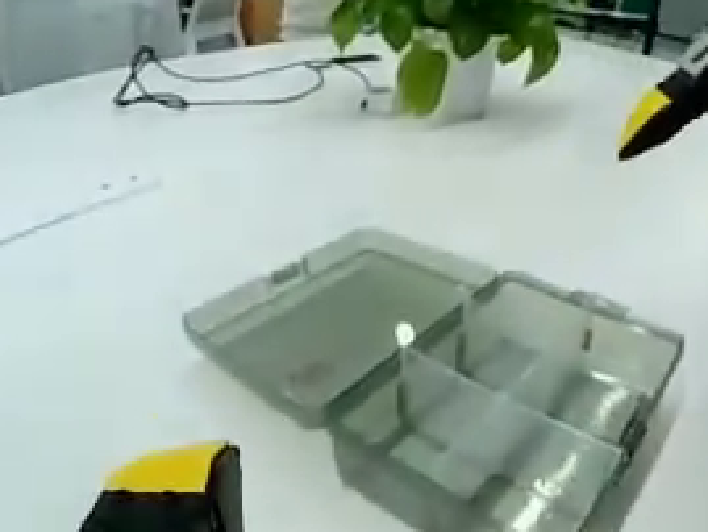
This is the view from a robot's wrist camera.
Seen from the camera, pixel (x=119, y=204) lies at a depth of 49.3 centimeters.
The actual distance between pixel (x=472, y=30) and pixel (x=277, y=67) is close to 48.0 centimeters.
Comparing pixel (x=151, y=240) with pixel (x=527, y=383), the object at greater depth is pixel (x=151, y=240).
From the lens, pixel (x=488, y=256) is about 42.4 centimeters away.
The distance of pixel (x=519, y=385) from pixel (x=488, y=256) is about 14.9 centimeters.
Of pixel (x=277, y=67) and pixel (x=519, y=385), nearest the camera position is pixel (x=519, y=385).
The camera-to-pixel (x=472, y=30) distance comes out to 64.7 centimeters.
